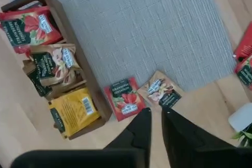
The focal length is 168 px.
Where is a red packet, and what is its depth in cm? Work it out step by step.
Pixel: (23, 25)
Edge pixels: (23, 10), (35, 44)
Span in the image = sqrt((35 - 23)^2 + (44 - 10)^2) = 36 px
True span ≈ 5.7 cm
Distance from the camera = focal length * true span / span in the image = 168 * 5.7 / 36 = 26.6 cm
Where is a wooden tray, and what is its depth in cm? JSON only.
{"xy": [77, 59], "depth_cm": 28.7}
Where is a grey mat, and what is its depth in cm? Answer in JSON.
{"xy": [143, 33], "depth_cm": 32.5}
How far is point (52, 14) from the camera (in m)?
0.28
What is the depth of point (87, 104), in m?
0.29
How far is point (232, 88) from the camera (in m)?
0.34
